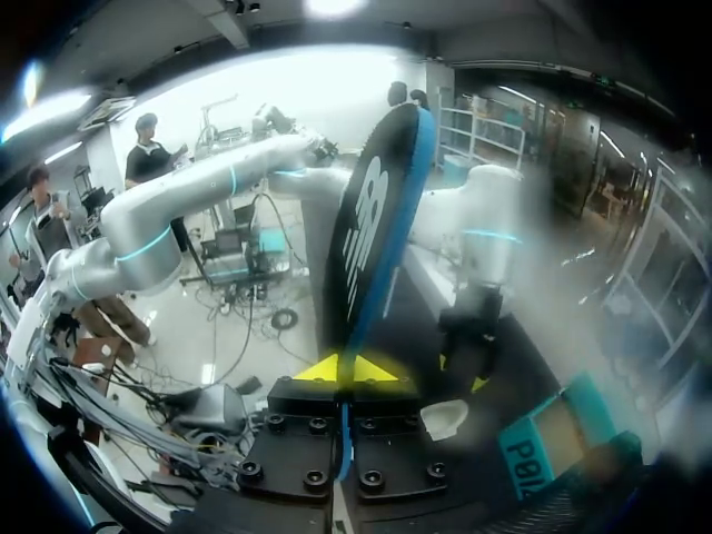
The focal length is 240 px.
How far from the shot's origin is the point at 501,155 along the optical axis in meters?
2.779

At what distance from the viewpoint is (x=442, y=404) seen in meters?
0.437

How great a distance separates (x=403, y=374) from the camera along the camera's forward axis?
59.0 cm

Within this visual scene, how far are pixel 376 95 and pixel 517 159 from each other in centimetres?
279.9

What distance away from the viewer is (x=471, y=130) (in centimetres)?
337.6

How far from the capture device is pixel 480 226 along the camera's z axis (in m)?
0.318

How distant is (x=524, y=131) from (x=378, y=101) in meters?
2.735

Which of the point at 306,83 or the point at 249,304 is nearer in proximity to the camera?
the point at 249,304

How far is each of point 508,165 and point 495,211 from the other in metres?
3.585

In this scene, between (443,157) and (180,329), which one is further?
(443,157)

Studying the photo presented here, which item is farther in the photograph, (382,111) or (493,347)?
(382,111)

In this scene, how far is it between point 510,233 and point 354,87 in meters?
4.486

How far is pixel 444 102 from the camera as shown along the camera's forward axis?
3.802m

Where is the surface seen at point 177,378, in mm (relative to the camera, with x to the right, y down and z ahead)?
(-1242, 792, 1232)

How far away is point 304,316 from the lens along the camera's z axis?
1723 millimetres

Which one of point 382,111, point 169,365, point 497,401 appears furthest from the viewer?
point 382,111

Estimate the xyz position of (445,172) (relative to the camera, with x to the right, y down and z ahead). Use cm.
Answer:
(167.9, -167.8, 358.5)

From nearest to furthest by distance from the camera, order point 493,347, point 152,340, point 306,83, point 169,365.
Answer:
point 493,347 → point 169,365 → point 152,340 → point 306,83

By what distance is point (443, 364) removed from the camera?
424 mm

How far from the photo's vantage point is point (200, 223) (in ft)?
10.009

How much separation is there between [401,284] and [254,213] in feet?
6.380

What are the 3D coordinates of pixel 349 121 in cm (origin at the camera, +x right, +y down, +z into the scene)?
(2.2, -275.3, 375.7)

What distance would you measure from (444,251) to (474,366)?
0.212m
